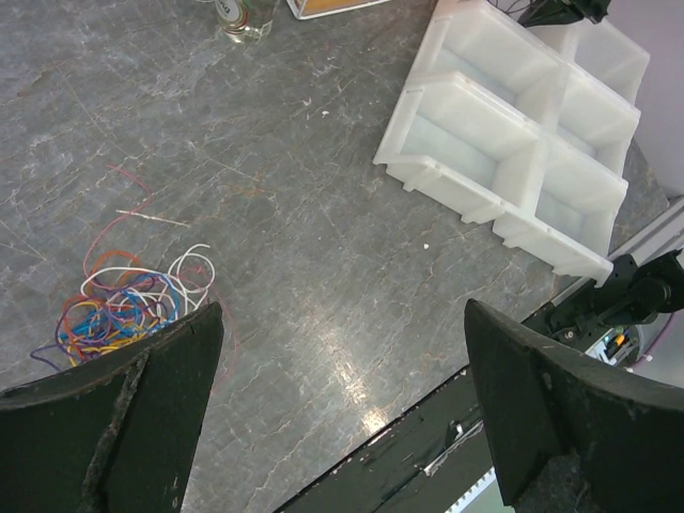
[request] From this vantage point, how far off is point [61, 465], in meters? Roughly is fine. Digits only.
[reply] 0.07
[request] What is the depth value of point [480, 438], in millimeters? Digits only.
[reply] 494
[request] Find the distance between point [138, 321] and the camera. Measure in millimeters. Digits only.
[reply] 396
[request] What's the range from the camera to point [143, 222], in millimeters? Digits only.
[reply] 413
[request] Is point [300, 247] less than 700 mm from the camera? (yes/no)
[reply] Yes
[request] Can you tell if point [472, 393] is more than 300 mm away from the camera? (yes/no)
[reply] Yes
